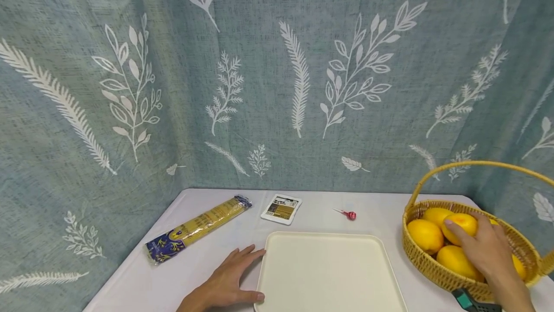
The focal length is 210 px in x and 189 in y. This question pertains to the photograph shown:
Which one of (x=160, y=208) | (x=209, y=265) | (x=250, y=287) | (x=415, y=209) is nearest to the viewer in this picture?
(x=250, y=287)

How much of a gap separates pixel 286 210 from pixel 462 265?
43.0 centimetres

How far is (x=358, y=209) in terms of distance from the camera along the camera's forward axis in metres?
0.678

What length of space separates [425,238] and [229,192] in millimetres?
594

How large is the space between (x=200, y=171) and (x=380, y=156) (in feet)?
1.986

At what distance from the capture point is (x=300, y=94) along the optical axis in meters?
0.558

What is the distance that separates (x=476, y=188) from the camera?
698 millimetres

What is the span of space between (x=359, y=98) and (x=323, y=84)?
0.108 meters

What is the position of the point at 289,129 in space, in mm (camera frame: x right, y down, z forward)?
(9, -84, 620)

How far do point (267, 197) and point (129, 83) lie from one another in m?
0.507

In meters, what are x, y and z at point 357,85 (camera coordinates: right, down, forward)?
(0.182, -0.199, 0.548)

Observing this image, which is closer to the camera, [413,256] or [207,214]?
[413,256]

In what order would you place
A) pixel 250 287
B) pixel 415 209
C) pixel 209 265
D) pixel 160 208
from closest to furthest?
1. pixel 250 287
2. pixel 209 265
3. pixel 415 209
4. pixel 160 208

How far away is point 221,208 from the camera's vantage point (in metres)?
0.651

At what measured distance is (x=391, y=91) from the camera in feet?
1.794

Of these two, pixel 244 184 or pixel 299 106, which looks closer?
pixel 299 106

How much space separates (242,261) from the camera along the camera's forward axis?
1.580ft

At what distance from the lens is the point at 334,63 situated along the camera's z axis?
51.4cm

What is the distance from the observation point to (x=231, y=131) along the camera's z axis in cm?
64.2

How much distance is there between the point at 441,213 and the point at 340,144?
321mm

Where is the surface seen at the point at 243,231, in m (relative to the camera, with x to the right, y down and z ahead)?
(-0.122, 0.238, 0.605)

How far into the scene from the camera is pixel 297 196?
0.725m

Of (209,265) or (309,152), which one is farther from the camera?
(309,152)
